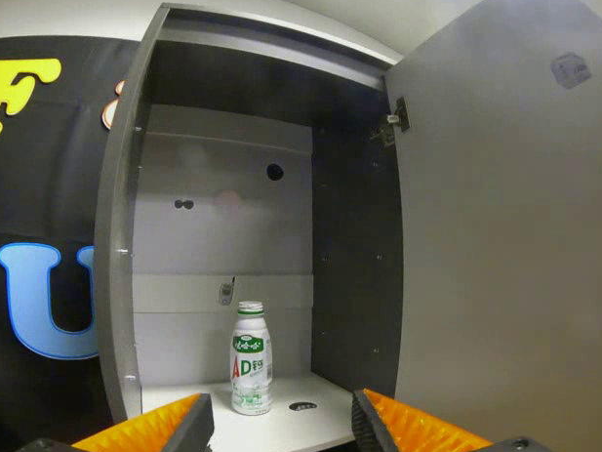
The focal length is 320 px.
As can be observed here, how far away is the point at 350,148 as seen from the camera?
1.814 feet

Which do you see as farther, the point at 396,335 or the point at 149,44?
the point at 396,335

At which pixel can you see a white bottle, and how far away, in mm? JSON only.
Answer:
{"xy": [251, 360], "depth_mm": 417}

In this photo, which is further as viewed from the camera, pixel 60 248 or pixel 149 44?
pixel 60 248

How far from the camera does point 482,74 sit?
0.952 ft

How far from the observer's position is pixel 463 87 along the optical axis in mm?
318

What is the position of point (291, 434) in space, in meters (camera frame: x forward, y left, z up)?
(0.344, 0.009, -0.329)

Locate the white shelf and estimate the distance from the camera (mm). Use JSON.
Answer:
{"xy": [264, 434], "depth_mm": 340}

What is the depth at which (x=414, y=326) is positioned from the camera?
369mm

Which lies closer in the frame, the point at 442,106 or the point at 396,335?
the point at 442,106

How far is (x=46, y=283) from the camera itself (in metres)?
0.508

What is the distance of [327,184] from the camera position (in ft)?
2.064

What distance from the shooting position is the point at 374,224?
0.478 meters

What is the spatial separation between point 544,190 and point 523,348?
0.570 feet

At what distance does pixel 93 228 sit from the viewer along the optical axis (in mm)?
598

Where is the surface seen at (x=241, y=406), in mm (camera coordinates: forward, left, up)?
(408, 90, -321)

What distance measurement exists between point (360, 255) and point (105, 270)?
38.6cm

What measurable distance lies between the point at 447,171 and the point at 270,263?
0.400 meters

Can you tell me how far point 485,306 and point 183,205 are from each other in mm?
522

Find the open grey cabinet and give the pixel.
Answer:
[118,234]
